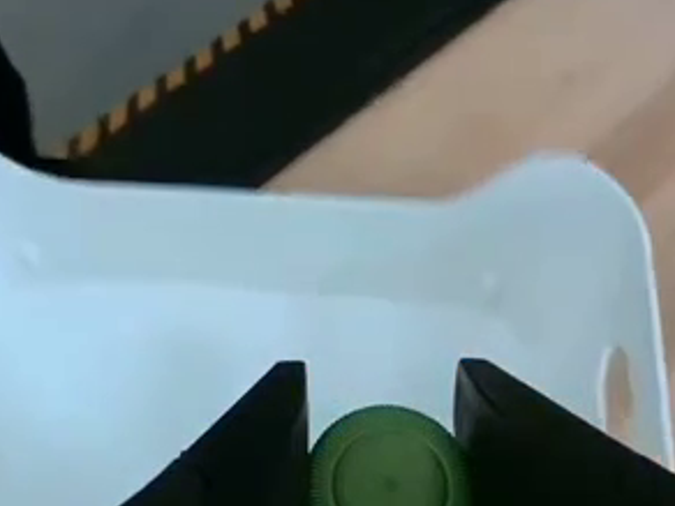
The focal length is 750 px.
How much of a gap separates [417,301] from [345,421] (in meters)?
0.145

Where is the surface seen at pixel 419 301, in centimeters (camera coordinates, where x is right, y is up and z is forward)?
(2.6, -1.6, 24.2)

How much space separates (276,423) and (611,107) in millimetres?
238

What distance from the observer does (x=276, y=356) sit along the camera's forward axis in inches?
9.37

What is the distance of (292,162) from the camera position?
0.906 ft

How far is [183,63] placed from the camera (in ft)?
4.399

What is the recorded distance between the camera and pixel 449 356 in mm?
236

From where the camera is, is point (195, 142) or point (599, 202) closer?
point (599, 202)

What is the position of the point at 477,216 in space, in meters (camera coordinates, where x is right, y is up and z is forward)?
(0.036, 0.009, 0.195)

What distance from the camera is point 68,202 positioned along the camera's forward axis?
20.7 cm

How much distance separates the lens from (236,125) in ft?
4.072

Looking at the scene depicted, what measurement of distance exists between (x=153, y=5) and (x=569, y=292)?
1.374m

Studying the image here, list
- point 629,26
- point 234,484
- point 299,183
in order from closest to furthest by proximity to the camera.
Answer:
point 234,484 → point 299,183 → point 629,26

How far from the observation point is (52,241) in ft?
0.744

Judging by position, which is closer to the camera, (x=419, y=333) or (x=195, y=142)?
(x=419, y=333)

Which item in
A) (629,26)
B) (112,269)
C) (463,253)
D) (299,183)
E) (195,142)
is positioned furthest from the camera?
(195,142)

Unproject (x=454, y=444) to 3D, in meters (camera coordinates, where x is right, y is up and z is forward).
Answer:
(0.015, -0.025, 0.098)

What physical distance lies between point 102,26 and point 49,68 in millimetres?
127

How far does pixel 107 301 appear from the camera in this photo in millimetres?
245

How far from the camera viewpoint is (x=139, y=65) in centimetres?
135.3

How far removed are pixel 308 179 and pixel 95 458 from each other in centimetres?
11.9

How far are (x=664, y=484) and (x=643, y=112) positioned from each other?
9.39 inches

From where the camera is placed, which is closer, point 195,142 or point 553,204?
point 553,204
